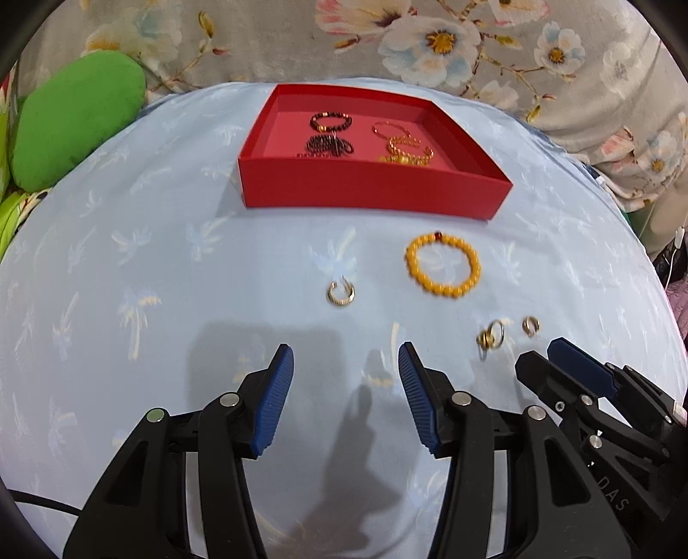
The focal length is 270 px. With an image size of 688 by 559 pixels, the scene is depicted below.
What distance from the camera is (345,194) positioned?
0.20 metres

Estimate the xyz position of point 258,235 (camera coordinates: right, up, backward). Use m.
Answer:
(-0.066, 0.034, -0.193)

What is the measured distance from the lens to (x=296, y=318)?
162mm

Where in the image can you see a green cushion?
(72, 120)

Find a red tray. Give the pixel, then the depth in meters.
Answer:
[369, 189], 0.201 meters

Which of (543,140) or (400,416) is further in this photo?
(543,140)

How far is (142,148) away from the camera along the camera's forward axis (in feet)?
0.83

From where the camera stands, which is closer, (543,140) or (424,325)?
(424,325)

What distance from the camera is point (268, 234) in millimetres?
195

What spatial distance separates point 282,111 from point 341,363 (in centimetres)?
36.5

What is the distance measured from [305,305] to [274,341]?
0.03 m

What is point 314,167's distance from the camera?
180 mm

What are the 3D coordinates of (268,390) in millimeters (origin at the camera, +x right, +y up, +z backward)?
(-26, -39, -83)

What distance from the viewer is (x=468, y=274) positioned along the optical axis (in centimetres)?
19.8

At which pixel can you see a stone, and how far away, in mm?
[490, 338], 169 mm

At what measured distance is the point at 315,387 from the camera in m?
0.14

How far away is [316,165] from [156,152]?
0.807ft

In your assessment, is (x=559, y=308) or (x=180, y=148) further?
(x=180, y=148)

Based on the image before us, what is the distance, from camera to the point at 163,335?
140mm

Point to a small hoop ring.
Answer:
[340,293]

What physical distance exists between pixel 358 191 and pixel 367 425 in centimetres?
16.6

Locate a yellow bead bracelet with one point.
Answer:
[441, 270]
